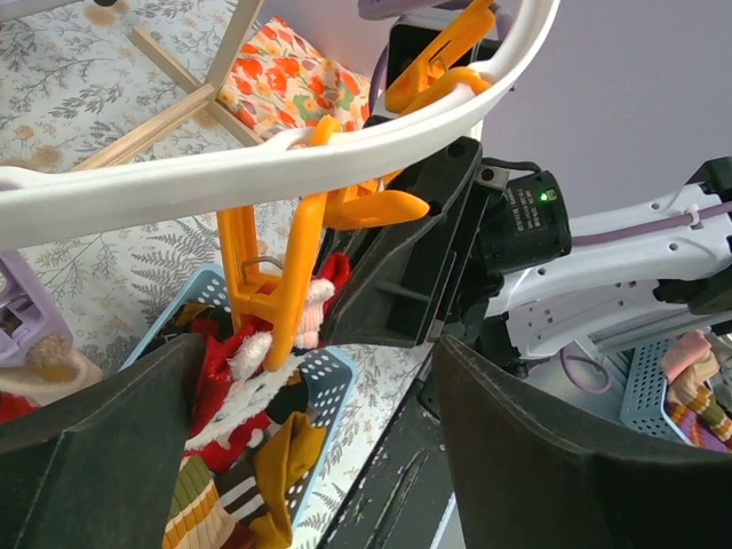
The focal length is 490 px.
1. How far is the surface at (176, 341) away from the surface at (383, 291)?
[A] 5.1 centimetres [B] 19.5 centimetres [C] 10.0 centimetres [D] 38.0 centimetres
C
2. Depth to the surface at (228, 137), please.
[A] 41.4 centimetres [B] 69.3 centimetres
B
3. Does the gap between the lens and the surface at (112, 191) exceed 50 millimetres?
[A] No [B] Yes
B
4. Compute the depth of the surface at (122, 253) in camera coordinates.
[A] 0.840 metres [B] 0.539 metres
B
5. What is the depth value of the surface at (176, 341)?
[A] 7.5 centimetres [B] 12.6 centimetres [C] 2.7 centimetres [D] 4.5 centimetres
B
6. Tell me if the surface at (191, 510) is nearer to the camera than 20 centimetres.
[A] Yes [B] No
B
